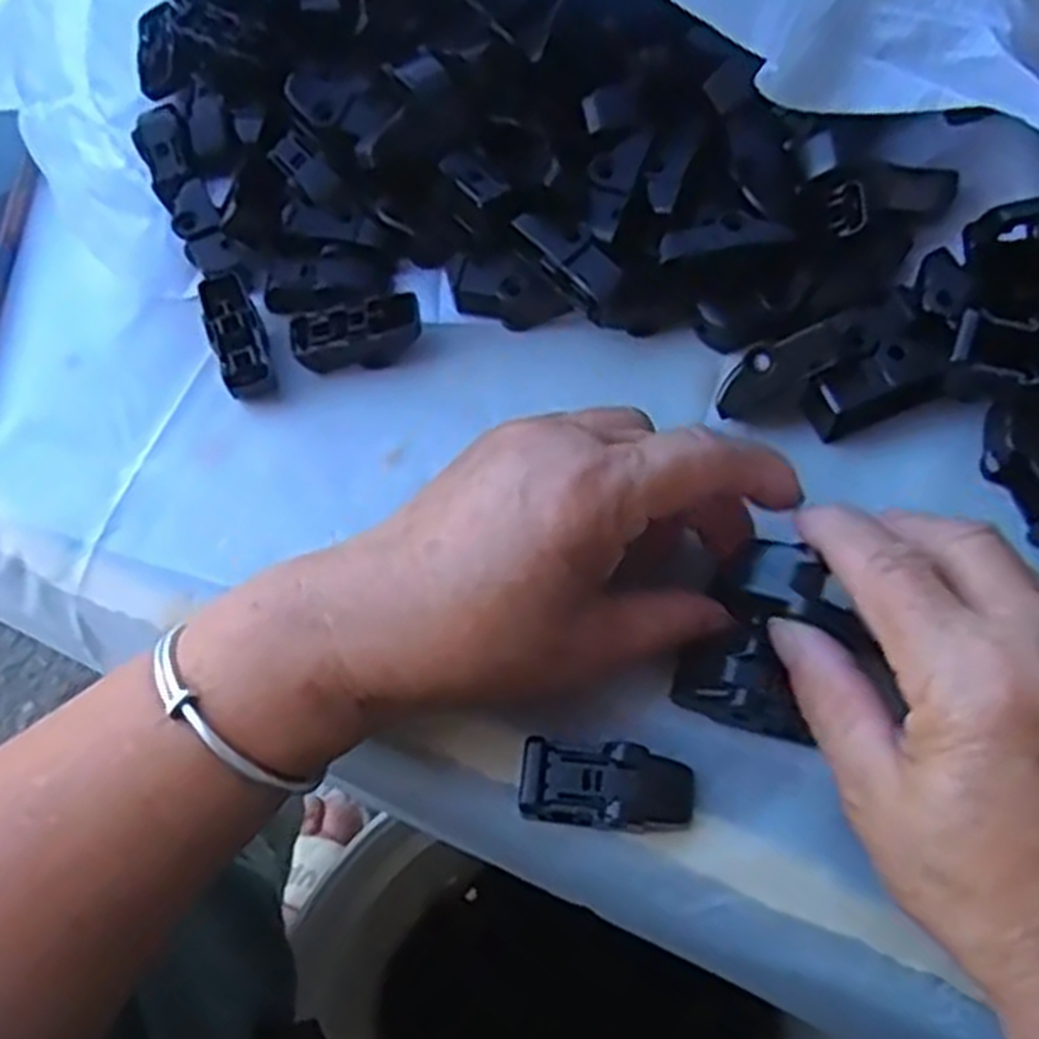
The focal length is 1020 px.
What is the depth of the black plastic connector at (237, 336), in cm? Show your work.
Opposite edges: (214, 275), (259, 398)
Actual span ≈ 4.7 cm
Span in pixels = √((259 - 214)² + (398 - 275)²) = 131 px
Depth = focal length · actual span / span in pixels = 1020 · 4.7 / 131 = 36.6 cm
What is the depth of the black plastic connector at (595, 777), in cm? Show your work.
Opposite edges: (519, 779), (694, 791)
Actual span ≈ 5.1 cm
Span in pixels = √((694 - 519)² + (791 - 779)²) = 175 px
Depth = focal length · actual span / span in pixels = 1020 · 5.1 / 175 = 29.7 cm
